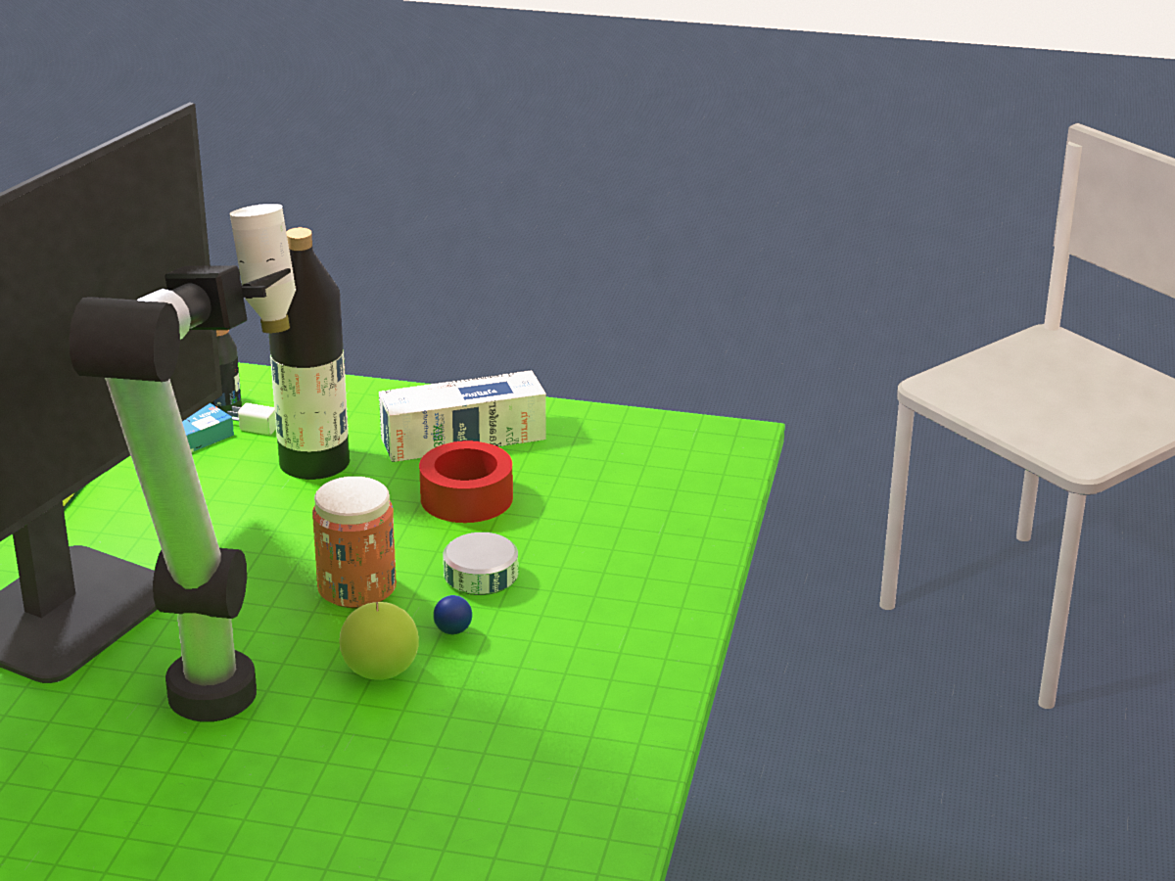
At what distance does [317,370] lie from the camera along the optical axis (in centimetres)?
243.8

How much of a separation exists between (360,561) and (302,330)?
32.7 centimetres

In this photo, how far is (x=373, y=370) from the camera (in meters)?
4.577

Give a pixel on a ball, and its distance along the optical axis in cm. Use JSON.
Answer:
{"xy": [452, 615], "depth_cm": 220.1}

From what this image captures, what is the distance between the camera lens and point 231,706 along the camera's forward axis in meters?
2.086

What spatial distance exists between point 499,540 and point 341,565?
0.194 m

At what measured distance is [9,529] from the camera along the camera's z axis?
2.133 meters

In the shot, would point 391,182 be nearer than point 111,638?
No

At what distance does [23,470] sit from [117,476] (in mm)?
386

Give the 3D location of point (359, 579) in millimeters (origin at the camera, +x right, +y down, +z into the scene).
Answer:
(-250, 152, 2244)

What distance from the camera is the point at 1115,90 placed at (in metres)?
6.179

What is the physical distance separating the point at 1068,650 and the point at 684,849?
89.2 cm

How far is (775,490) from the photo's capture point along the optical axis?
413.7 centimetres

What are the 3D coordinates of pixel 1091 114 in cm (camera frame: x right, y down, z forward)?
(148.3, -96.1, 600.5)

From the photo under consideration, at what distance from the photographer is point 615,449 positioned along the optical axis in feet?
8.459

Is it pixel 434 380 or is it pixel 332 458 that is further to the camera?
pixel 434 380

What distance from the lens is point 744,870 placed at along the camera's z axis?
3154mm

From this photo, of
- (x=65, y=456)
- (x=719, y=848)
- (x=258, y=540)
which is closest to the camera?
(x=65, y=456)
